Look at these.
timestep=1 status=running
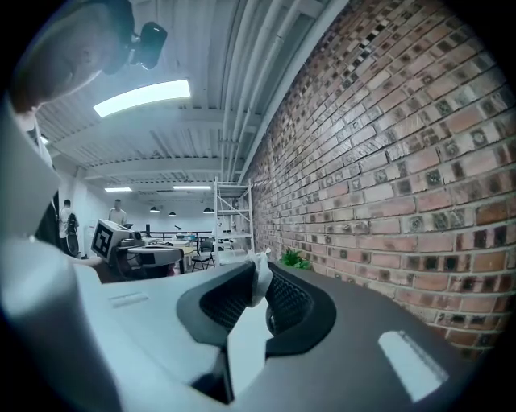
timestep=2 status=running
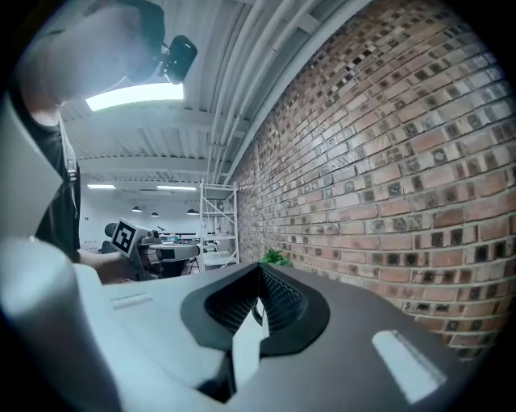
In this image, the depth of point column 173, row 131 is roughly 184.2 centimetres.
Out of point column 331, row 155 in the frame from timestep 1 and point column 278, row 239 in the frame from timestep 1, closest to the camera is point column 331, row 155 in the frame from timestep 1.
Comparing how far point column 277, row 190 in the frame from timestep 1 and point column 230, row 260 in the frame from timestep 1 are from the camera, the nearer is point column 277, row 190 in the frame from timestep 1.
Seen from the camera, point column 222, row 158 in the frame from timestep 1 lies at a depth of 232.1 centimetres.
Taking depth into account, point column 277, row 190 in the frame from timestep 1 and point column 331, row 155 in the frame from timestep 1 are 64.6 centimetres apart.
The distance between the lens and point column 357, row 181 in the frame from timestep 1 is 41.6 centimetres.
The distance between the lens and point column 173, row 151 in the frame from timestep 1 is 247.1 centimetres.
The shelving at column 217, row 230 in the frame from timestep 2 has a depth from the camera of 203.0 centimetres.
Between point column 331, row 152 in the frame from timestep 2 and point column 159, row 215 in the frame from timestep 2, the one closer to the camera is point column 331, row 152 in the frame from timestep 2.
